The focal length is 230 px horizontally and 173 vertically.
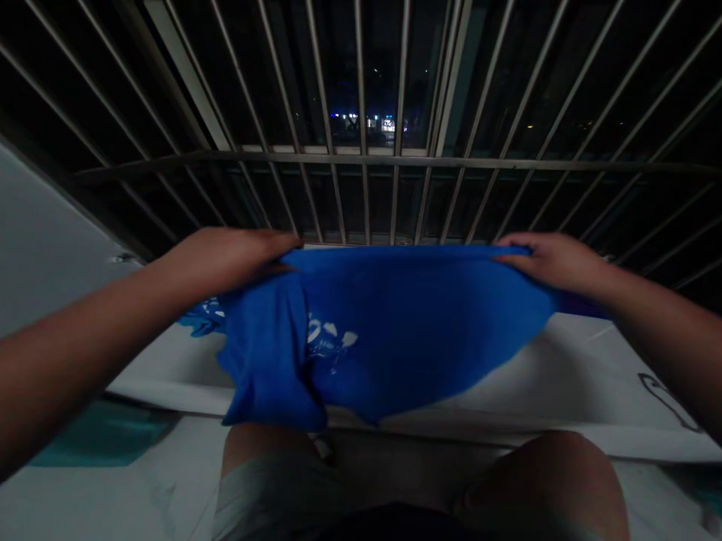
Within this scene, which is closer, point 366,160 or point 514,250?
point 514,250

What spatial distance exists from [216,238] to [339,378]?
37.7 centimetres

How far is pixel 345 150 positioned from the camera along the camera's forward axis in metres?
0.730

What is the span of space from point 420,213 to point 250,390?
79.0cm

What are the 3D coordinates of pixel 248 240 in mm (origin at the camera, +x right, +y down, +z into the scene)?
(-115, -42, 252)

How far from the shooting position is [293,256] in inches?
11.82

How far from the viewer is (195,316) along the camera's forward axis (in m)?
0.662

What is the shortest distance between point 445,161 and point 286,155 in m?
0.481

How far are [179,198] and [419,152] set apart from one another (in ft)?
2.389

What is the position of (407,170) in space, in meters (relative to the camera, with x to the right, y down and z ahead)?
(0.150, -0.426, 0.724)

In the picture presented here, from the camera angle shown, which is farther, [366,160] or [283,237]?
[366,160]

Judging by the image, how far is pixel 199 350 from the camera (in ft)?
2.244

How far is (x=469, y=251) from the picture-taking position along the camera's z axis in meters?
0.298

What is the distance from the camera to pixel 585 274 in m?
0.230

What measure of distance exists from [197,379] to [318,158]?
0.965m

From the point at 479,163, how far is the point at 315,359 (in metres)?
0.788

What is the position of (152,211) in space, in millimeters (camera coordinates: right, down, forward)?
(-532, -203, 649)

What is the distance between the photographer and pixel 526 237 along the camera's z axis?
0.904 feet

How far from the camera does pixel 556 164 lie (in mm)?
597

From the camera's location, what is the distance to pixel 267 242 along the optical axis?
0.852ft
